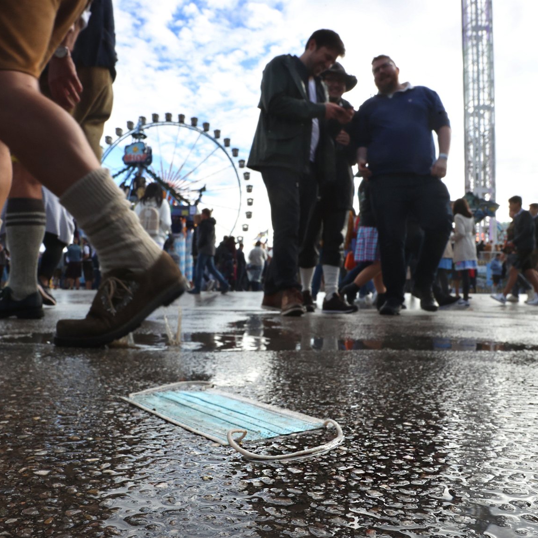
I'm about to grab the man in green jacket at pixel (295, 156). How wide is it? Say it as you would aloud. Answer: fifty-two centimetres
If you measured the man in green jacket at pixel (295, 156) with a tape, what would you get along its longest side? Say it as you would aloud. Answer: one hundred seventy-five centimetres
